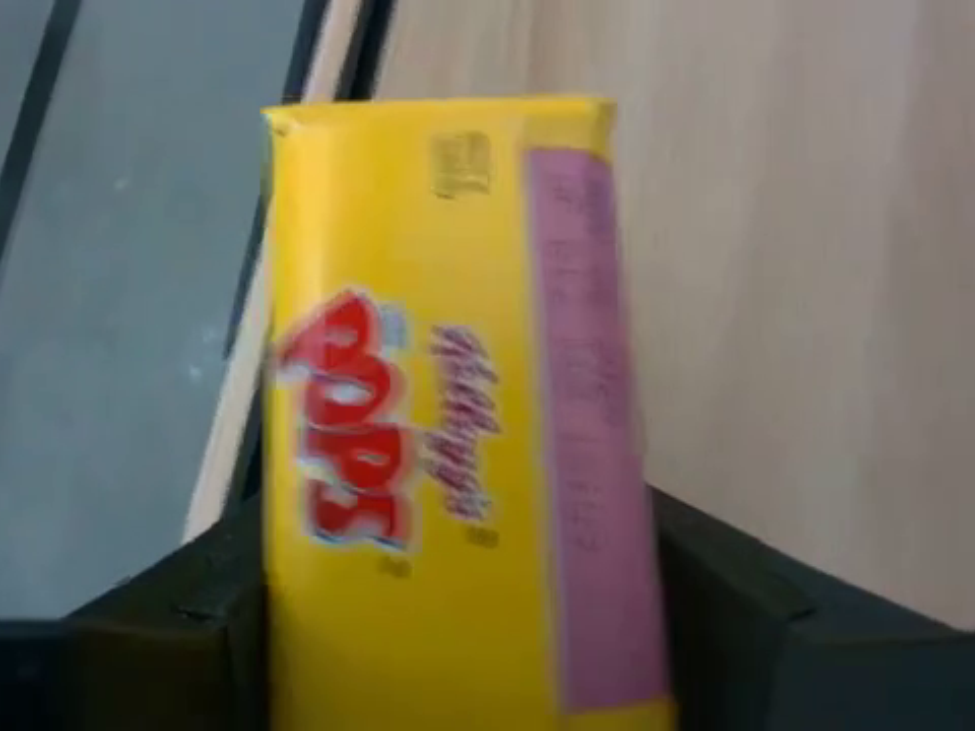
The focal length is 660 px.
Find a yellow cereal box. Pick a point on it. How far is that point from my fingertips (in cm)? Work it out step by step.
Where the fingertips would meet: pixel (456, 487), depth: about 11.0 cm
Yellow cereal box: pixel (429, 407), depth: about 7.1 cm
Forward = object depth - fingertip depth = 7.1 - 11.0 = -3.9 cm
Right of the fingertips: about -0.6 cm
Down from the fingertips: about -1.5 cm
Total distance = sqrt(forward^2 + right^2 + down^2) = sqrt((-3.9)^2 + (-0.6)^2 + (-1.5)^2) = 4.2 cm
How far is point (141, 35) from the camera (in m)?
1.490
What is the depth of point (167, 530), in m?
1.275
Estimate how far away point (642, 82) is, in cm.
19.7
